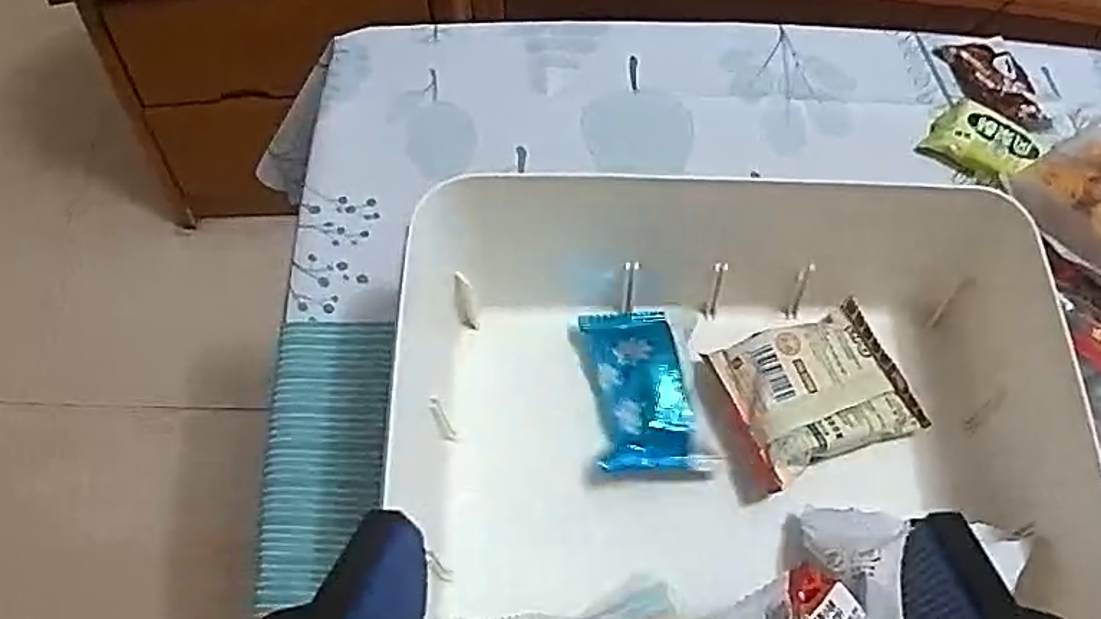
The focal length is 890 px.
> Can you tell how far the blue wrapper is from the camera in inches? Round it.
I'd say 14 in.
